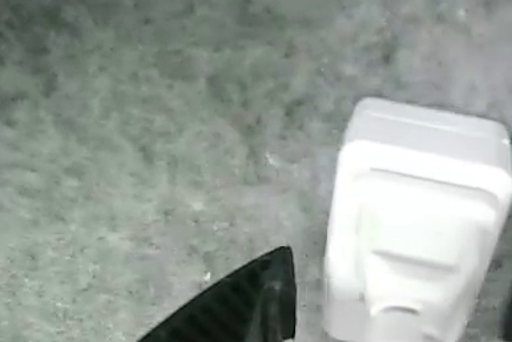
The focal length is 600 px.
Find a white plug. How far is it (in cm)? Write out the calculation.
Location: (426, 184)
Edge pixels: (329, 235), (483, 277)
Span in pixels = sqrt((483 - 329)^2 + (277 - 235)^2) = 160 px
Real span: about 2.9 cm
Distance from the camera = focal length * real span / span in pixels = 600 * 2.9 / 160 = 10.9 cm
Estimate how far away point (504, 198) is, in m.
0.100
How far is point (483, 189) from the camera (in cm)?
9.9
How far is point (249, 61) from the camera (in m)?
0.113
